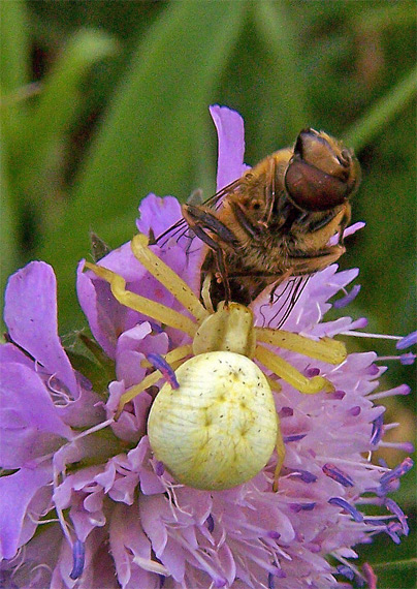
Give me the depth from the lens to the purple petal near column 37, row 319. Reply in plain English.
Its depth is about 0.061 metres.
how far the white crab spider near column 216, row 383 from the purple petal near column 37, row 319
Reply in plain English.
Best guess: 0.010 metres.
